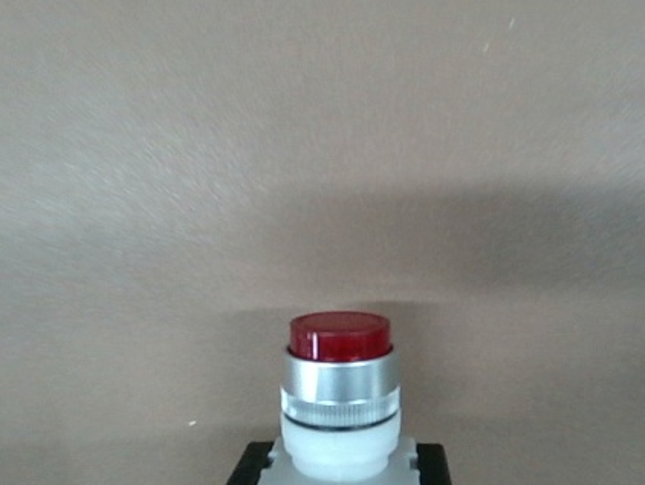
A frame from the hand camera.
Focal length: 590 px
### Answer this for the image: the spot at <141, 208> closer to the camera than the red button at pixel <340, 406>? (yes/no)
No

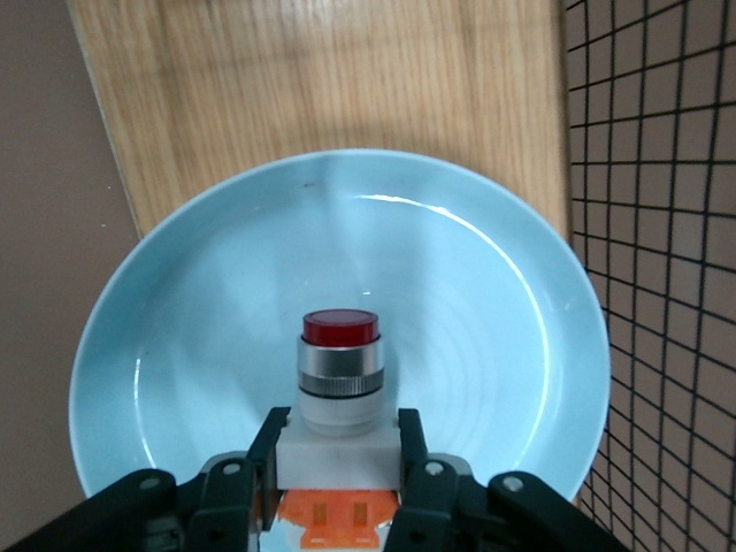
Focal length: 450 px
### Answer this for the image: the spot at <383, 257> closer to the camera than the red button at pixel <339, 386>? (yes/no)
No

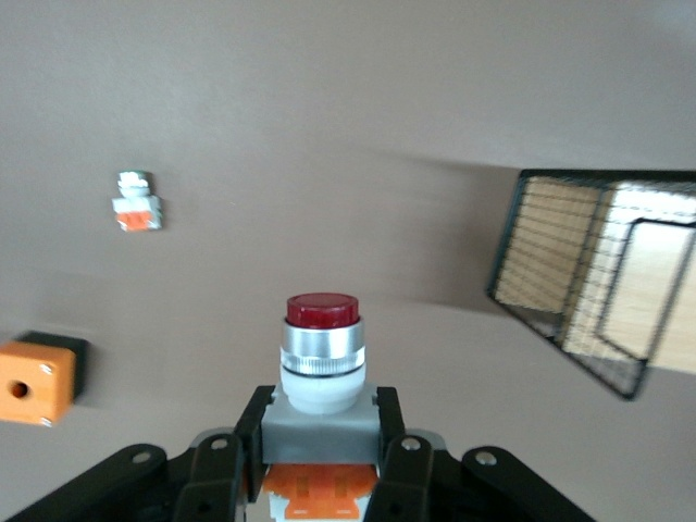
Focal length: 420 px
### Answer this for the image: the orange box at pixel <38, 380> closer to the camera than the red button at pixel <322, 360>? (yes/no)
No

